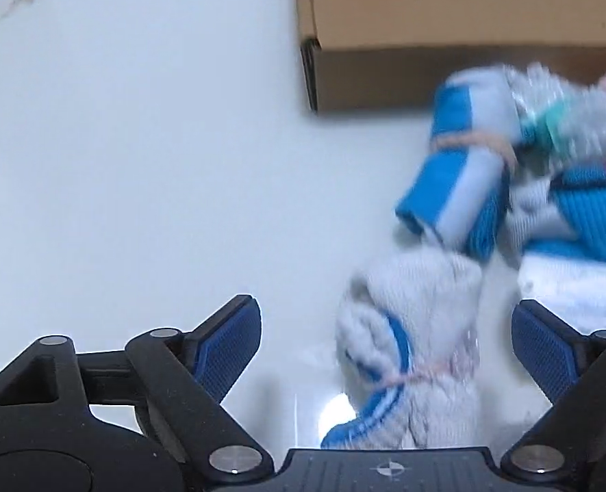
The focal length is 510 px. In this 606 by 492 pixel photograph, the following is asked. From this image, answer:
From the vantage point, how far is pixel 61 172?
26.4 centimetres

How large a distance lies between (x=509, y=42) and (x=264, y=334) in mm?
188

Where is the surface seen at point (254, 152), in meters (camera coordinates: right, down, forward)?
(-0.026, -0.047, 0.261)

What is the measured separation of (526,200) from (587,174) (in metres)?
0.031

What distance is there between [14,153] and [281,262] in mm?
185

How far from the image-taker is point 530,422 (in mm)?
179

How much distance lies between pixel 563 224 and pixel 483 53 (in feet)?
0.342

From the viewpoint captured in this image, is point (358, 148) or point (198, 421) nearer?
point (198, 421)

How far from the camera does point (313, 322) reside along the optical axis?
8.26 inches

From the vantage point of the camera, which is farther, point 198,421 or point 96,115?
point 96,115

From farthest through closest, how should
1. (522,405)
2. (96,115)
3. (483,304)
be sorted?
1. (96,115)
2. (483,304)
3. (522,405)

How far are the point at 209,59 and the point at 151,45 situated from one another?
4.9 centimetres

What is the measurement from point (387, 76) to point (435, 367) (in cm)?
15.8

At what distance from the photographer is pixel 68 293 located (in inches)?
8.82

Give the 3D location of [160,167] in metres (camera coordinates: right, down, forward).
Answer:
(-0.075, -0.039, 0.260)

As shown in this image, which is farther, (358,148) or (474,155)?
(358,148)

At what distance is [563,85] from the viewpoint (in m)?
0.235

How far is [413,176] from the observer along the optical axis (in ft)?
0.808

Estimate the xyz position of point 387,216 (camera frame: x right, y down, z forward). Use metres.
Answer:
(0.039, -0.013, 0.235)

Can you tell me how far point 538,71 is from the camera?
0.785 ft

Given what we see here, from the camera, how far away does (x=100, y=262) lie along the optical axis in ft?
0.761

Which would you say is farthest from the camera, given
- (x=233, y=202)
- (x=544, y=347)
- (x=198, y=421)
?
(x=233, y=202)

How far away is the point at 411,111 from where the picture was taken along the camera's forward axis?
0.885ft
